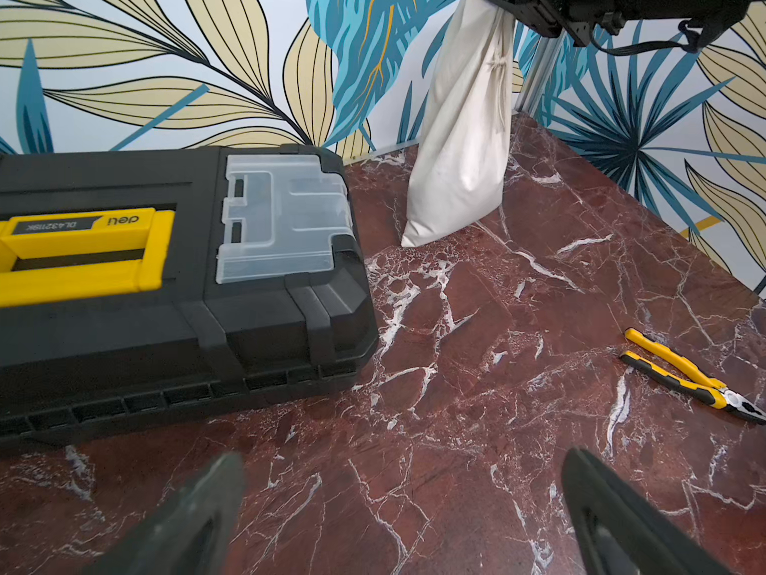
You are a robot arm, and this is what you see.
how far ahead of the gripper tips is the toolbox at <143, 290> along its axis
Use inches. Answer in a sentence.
The along-axis distance from the fingertips to the toolbox at <143, 290> works out to 5.2 inches.
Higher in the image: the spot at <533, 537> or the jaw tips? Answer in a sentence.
The jaw tips are higher in the image.
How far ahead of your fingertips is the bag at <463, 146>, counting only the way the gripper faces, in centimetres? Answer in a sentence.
Along the tool axis, the bag at <463, 146> sits beyond the tool tip by 36.2 centimetres.
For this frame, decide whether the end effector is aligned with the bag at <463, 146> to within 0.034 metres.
no
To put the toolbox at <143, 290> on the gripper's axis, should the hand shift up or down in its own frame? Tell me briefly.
Go down.
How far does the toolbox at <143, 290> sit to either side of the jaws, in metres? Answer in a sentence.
Laterally, the toolbox at <143, 290> lies away from the gripper tips by 0.171 metres to the left.
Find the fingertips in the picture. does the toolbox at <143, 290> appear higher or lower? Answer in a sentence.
In the picture, the toolbox at <143, 290> appears higher than the fingertips.
